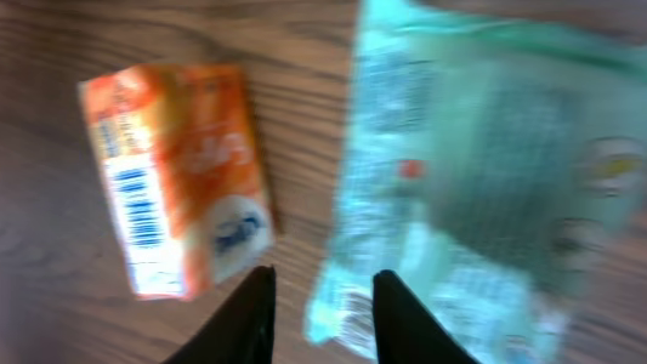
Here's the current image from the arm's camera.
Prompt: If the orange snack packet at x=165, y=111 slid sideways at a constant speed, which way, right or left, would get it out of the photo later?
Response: right

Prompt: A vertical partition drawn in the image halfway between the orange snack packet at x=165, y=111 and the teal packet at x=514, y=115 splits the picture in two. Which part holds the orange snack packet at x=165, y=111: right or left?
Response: left

